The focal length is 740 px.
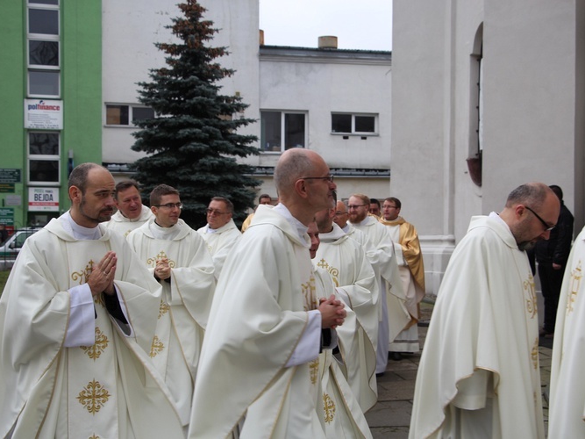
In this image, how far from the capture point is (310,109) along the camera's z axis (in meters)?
25.0

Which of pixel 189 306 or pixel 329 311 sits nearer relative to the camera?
pixel 329 311

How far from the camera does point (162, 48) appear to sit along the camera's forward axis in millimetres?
18100

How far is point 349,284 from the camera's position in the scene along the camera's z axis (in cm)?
645

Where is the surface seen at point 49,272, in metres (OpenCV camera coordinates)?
(-1.42, 0.31, 4.31)

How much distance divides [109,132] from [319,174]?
21.9 metres

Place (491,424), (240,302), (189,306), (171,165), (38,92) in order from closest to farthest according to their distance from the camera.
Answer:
(240,302)
(491,424)
(189,306)
(171,165)
(38,92)

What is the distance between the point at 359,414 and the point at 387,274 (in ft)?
15.4

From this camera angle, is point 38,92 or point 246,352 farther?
point 38,92

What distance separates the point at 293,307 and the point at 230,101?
15376 mm

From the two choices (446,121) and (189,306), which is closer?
(189,306)

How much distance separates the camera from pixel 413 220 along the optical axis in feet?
47.3

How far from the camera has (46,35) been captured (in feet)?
79.4

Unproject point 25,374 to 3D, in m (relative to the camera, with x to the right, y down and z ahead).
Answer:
(-1.55, 0.90, 4.27)

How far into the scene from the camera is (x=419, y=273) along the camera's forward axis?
31.4 ft

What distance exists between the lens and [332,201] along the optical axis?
3.58 meters

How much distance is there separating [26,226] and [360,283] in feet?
62.5

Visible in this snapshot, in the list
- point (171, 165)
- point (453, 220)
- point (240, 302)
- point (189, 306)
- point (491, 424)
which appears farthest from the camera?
point (171, 165)

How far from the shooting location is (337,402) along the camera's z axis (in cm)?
380

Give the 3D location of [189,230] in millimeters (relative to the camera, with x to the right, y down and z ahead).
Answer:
(-979, 105, 7036)

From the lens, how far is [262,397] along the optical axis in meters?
3.25

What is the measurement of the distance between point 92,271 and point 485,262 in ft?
7.51

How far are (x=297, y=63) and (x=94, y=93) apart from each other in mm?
6759
